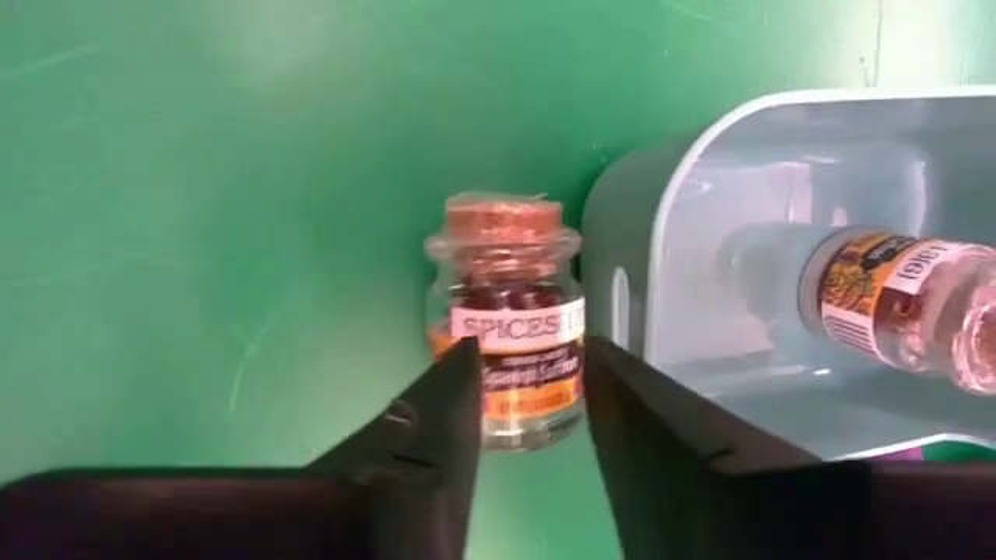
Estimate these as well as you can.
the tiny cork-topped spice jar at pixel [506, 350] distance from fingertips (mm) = 10
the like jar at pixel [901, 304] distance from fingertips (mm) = 110
